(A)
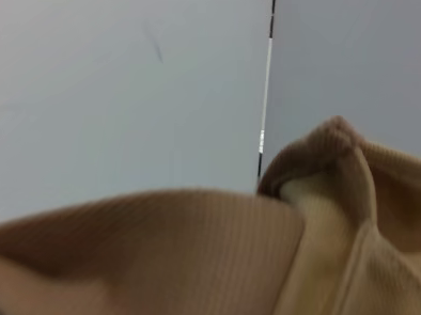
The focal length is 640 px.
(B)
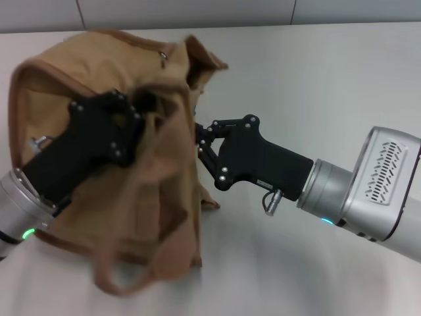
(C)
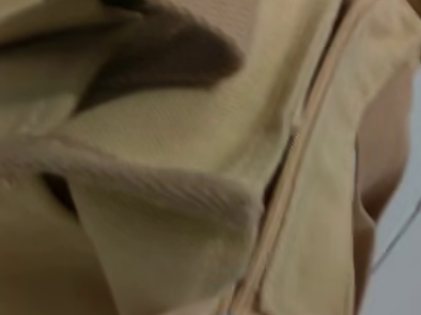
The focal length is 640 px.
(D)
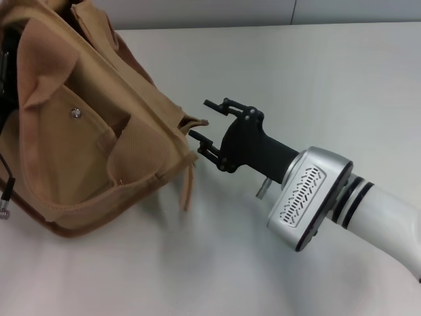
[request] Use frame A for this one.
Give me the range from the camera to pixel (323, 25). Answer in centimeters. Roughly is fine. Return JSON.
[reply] {"estimate_cm": 73}
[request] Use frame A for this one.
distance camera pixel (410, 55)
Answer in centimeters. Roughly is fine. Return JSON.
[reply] {"estimate_cm": 63}
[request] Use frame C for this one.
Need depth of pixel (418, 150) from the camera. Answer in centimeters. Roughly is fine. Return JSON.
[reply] {"estimate_cm": 51}
